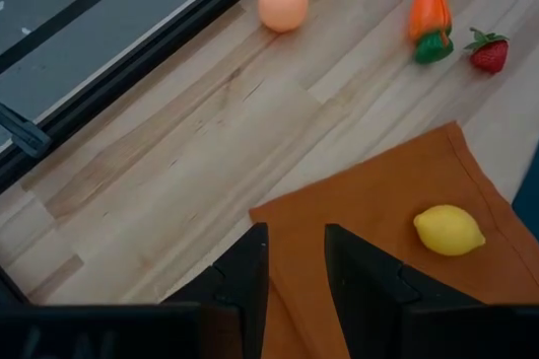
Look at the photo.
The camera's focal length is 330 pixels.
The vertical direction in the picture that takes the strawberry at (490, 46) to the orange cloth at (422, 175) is down.
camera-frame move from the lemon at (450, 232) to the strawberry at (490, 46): 7.7 centimeters to the right, 18.4 centimeters up and 6.1 centimeters forward
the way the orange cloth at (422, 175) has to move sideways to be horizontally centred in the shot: left.
